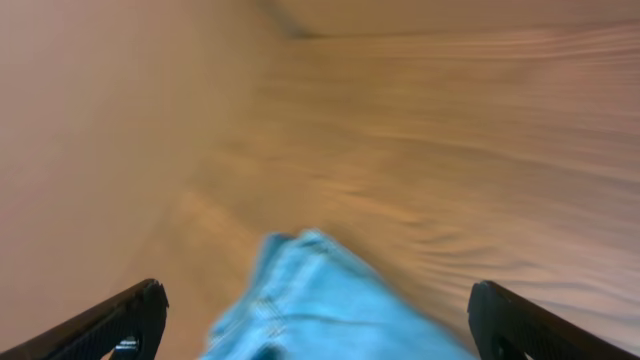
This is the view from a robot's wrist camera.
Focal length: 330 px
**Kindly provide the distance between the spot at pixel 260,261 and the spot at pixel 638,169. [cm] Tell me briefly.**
Straight-line distance, the spot at pixel 260,261 to the spot at pixel 638,169: 35.5cm.

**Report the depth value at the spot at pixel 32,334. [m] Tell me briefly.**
The spot at pixel 32,334 has a depth from the camera of 0.573m.

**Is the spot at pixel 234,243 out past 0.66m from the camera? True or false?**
false

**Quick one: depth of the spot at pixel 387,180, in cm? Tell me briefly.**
From the viewpoint of this photo, the spot at pixel 387,180 is 38.1cm away.

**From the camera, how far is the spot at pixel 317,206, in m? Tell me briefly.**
The spot at pixel 317,206 is at a depth of 0.426m.

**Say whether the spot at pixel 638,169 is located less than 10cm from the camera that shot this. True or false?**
false

